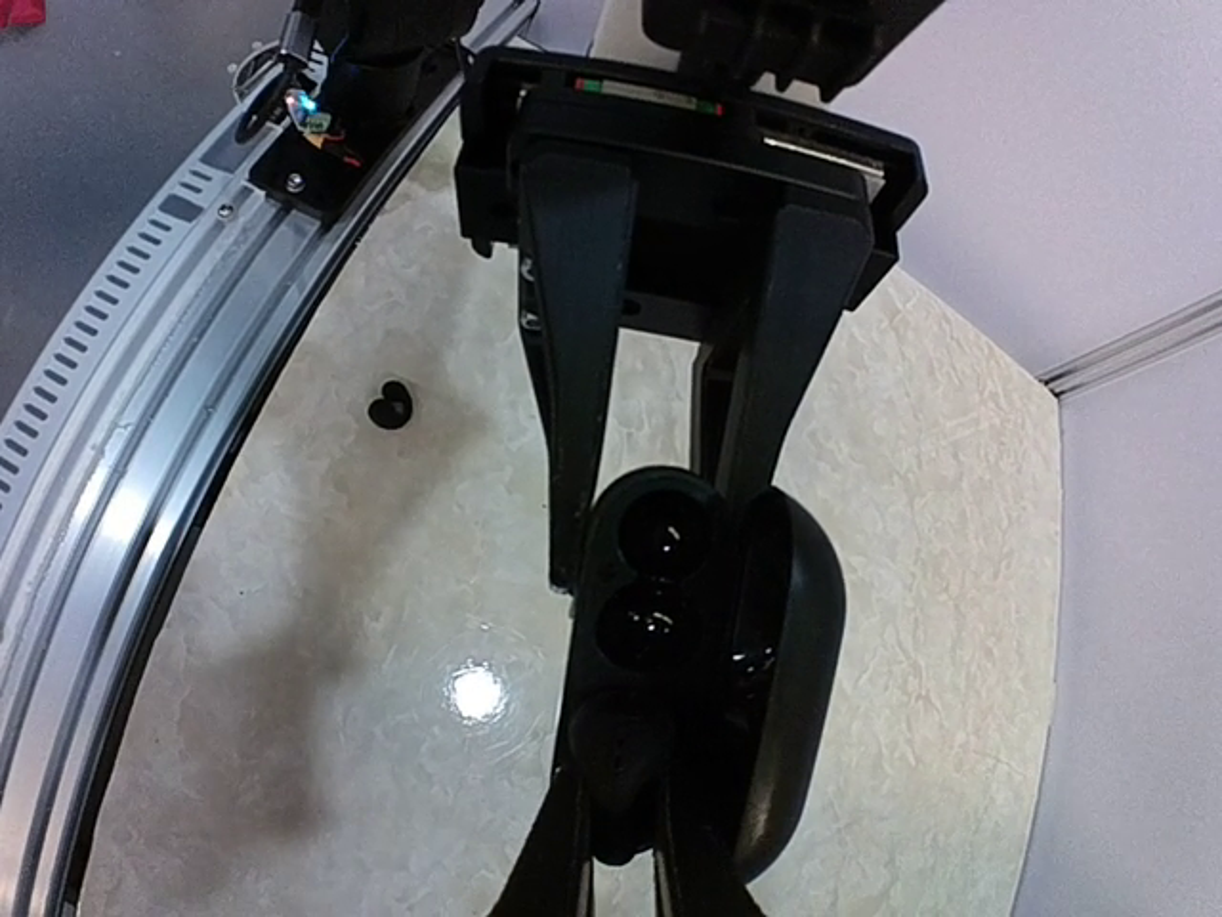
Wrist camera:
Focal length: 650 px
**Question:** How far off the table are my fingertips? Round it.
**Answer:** ~25 cm

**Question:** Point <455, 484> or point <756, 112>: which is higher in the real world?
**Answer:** point <756, 112>

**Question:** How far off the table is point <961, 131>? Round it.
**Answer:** ~13 cm

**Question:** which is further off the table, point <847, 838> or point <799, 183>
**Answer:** point <799, 183>

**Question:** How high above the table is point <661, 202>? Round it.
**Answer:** ~25 cm

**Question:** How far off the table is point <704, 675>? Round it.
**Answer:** ~25 cm

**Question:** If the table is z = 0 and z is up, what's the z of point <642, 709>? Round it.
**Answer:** ~25 cm

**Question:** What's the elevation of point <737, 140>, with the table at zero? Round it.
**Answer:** ~27 cm

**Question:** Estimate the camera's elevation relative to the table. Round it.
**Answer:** ~34 cm

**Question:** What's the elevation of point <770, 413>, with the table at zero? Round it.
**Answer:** ~26 cm

